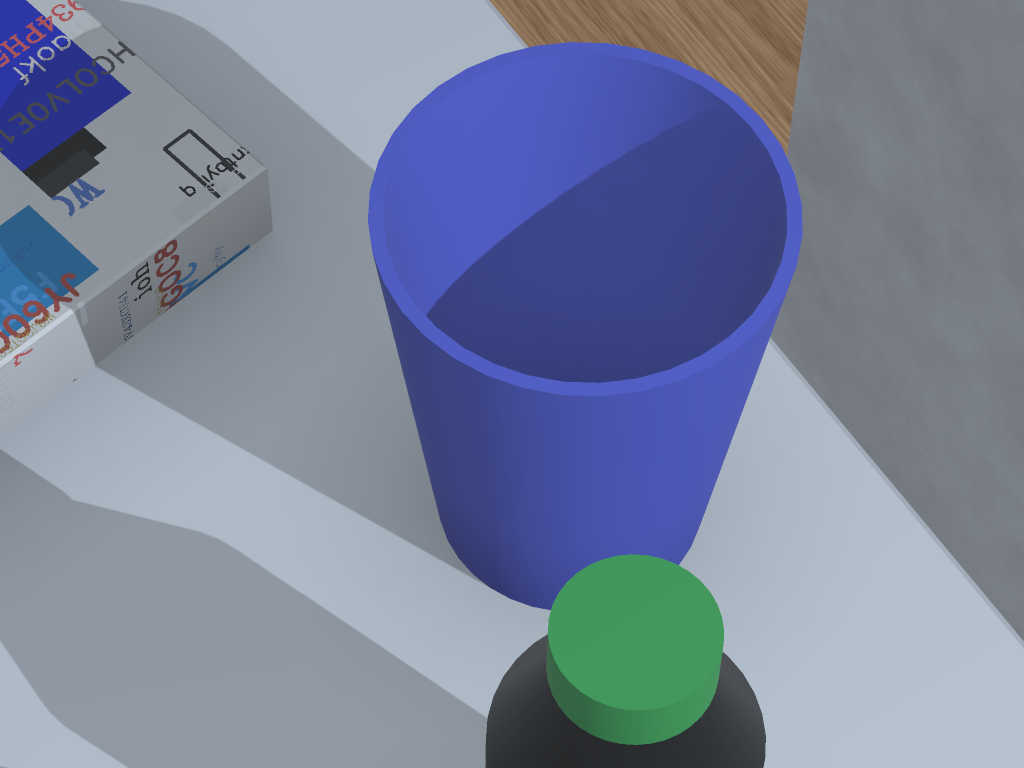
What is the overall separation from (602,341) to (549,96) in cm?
7.8

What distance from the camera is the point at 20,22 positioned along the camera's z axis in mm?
752

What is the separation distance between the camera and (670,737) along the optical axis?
0.550m

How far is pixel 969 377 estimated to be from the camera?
4.736 ft

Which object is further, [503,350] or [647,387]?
[503,350]

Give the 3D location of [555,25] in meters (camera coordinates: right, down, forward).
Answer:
(0.025, -0.210, 1.883)

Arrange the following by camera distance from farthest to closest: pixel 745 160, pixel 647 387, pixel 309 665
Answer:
pixel 309 665 → pixel 745 160 → pixel 647 387

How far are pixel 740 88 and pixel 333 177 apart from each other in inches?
44.04

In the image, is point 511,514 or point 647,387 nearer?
point 647,387

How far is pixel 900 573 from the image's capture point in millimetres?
705

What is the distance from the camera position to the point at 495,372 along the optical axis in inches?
23.79

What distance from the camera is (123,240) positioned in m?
0.719

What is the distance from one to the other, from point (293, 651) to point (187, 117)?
0.130m

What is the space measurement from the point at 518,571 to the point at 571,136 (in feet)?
0.308

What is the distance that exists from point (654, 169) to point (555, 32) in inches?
48.20

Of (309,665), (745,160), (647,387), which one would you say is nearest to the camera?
(647,387)

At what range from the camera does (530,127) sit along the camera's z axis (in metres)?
0.660

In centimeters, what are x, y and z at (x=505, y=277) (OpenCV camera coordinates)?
(-0.1, -2.3, 69.2)

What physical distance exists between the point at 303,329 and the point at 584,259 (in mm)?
79

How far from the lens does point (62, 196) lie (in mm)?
725

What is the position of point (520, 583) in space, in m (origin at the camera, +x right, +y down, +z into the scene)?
(0.002, 0.043, 0.690)

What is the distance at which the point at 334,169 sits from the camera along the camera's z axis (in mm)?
762

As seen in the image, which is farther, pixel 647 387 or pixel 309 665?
pixel 309 665
